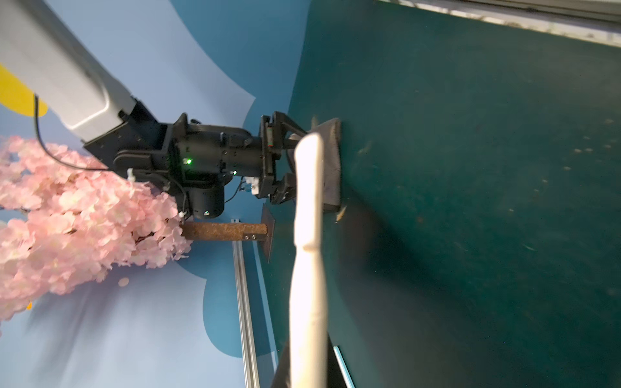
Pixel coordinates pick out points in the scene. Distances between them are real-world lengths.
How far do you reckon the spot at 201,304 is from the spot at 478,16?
Around 28.1 inches.
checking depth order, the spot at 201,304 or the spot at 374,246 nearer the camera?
The spot at 374,246.
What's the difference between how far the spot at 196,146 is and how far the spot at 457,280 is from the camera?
Around 3.3 inches.
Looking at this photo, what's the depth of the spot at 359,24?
Around 12.6 inches.
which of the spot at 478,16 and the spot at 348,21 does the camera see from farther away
The spot at 348,21.
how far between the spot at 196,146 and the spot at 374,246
Around 9.9 inches.
